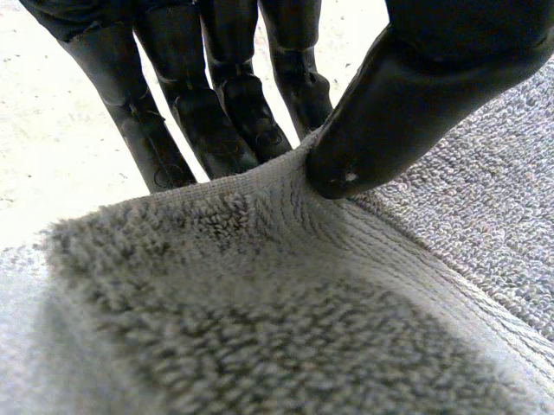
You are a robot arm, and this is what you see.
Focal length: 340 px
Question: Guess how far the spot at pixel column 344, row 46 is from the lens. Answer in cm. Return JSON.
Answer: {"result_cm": 58.4}

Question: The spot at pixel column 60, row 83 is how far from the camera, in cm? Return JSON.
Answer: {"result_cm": 41.7}

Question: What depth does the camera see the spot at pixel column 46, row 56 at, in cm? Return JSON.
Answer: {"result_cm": 40.9}

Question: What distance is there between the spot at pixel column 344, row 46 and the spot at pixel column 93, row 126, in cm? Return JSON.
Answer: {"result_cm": 42.1}

